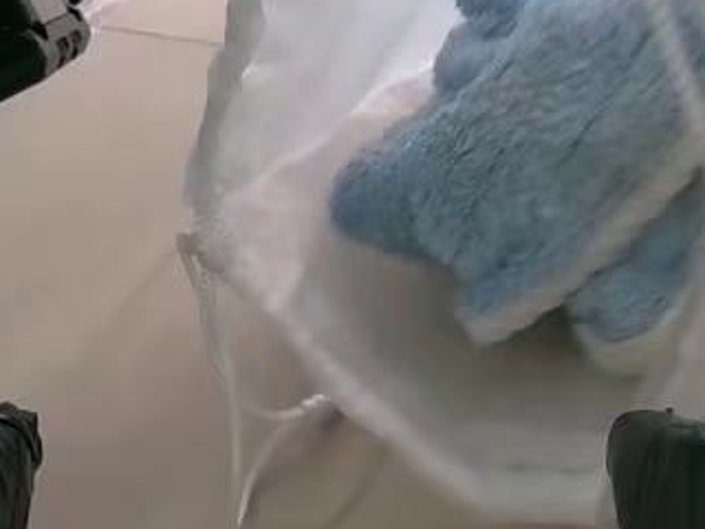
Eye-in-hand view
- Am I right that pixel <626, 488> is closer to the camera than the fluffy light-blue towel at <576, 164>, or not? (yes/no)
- Yes
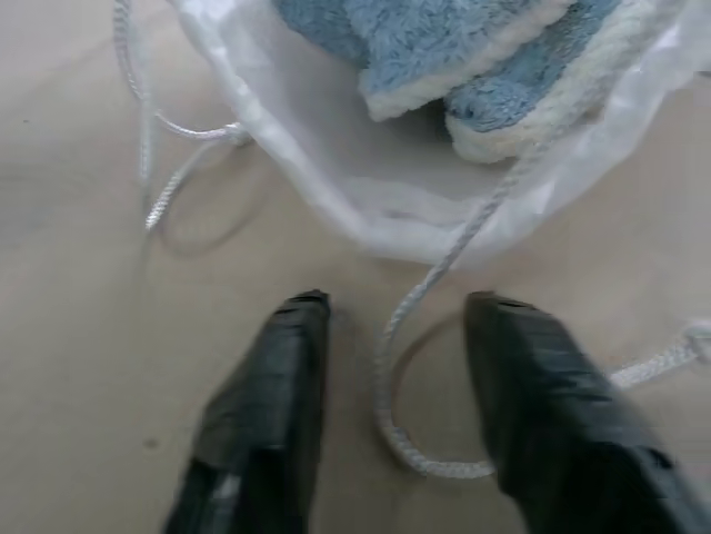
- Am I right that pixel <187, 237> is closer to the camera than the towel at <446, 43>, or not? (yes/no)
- No
